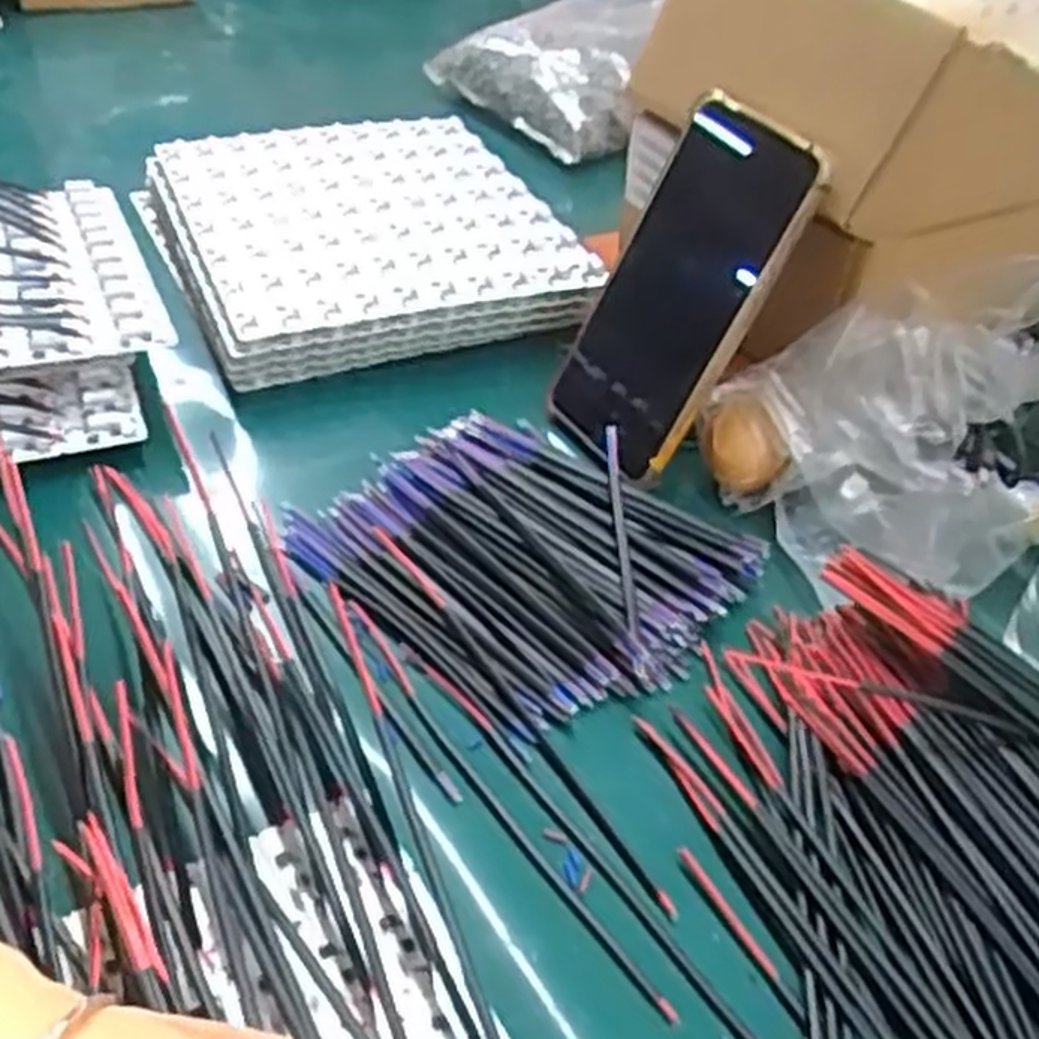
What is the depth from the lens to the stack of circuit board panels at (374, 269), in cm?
63.9
